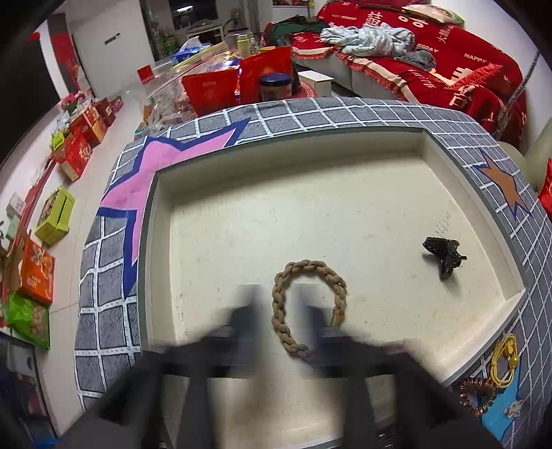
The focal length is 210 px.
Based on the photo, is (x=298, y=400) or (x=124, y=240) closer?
(x=298, y=400)

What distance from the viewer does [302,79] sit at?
4.263ft

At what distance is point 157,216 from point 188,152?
11.5cm

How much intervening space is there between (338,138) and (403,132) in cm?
8.3

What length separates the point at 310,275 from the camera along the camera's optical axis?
0.138 m

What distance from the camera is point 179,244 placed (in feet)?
0.517

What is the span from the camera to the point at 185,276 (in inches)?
5.65

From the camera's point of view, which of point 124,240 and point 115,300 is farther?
point 124,240

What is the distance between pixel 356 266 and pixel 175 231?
0.144 metres

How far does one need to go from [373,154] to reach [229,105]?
470 millimetres

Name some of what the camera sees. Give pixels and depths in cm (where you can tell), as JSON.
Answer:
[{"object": "braided tan bracelet", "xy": [307, 301]}, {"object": "yellow cord tie", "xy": [504, 359]}, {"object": "shallow beige tray", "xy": [311, 207], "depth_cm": 16.6}, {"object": "brown coil hair tie", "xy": [476, 394]}, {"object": "red sofa", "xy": [449, 59]}]

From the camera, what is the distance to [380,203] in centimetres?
16.5

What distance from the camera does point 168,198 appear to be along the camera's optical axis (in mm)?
169

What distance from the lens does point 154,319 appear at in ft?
0.348

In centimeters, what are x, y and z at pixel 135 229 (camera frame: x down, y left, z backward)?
(-0.7, 13.5, -16.9)

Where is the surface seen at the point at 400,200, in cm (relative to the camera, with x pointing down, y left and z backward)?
(-3.2, -11.0, -16.7)

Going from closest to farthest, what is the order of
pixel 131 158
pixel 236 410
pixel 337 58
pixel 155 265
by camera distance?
pixel 236 410 → pixel 155 265 → pixel 131 158 → pixel 337 58

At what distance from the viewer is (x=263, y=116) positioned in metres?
0.255
